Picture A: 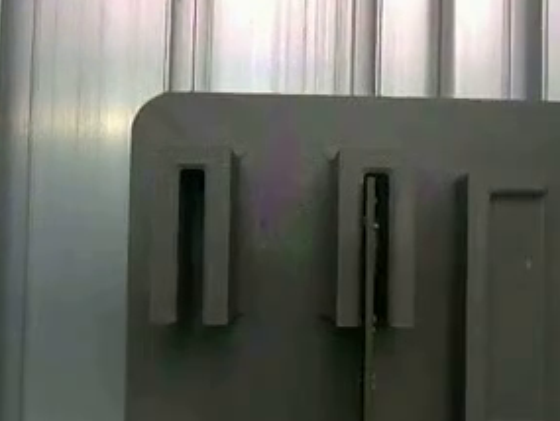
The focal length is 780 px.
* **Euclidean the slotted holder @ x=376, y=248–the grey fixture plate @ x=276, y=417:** 5cm.
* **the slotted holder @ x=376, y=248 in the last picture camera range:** 15cm.
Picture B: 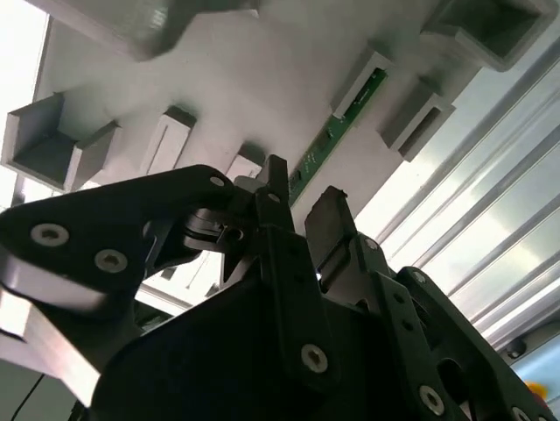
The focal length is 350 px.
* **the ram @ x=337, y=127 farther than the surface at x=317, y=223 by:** 3cm.
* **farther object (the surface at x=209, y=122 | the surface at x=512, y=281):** The surface at x=512, y=281.
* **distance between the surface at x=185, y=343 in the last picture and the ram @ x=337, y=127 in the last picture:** 15cm.
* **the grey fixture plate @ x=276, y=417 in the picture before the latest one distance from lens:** 17cm.
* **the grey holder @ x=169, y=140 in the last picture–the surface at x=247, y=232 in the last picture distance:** 11cm.
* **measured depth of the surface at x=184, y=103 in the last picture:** 20cm.
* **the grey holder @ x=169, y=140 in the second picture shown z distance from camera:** 20cm.
